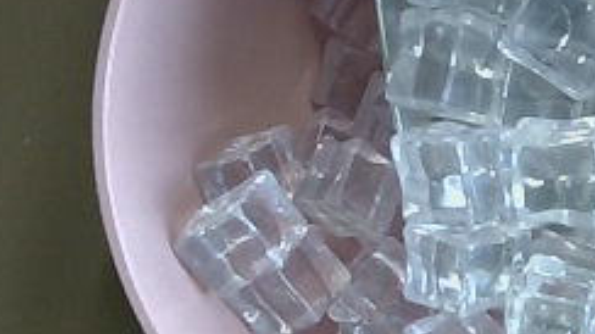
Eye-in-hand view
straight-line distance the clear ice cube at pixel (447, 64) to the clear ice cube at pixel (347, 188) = 5 centimetres
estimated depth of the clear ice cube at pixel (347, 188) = 30 centimetres
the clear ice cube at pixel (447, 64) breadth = 3 centimetres
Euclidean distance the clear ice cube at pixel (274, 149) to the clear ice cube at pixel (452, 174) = 6 centimetres
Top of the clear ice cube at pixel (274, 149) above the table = 5 centimetres
